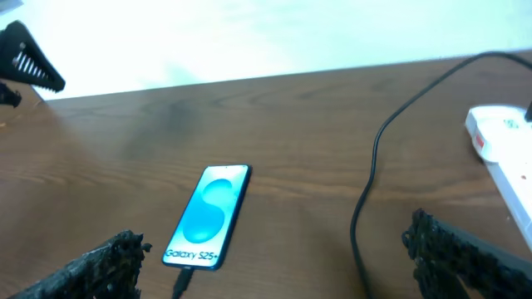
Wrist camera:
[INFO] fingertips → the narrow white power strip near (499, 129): 0.31 m
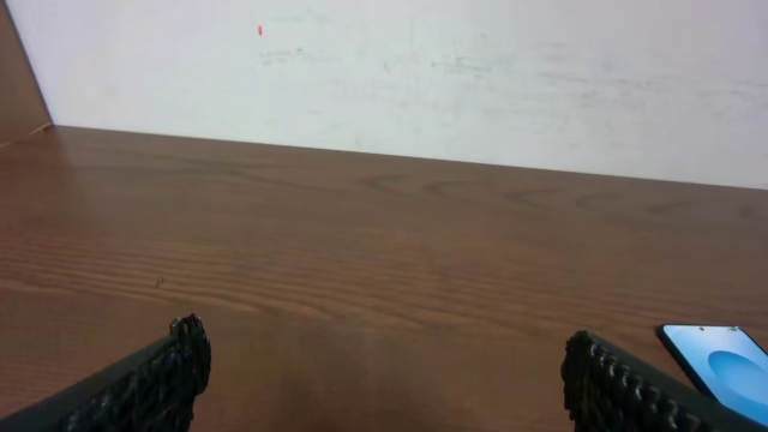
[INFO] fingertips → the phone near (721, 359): 0.34 m
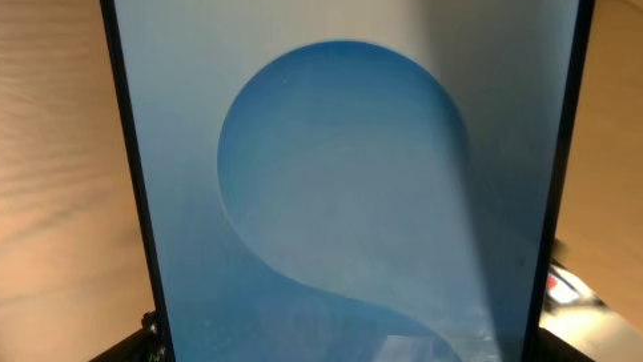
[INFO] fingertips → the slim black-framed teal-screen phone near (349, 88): 0.06 m
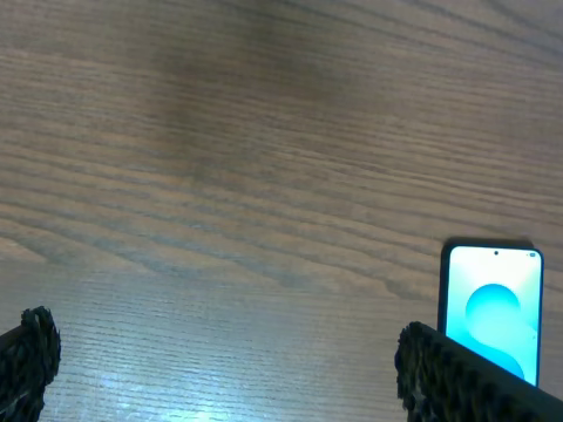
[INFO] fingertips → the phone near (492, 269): 0.27 m
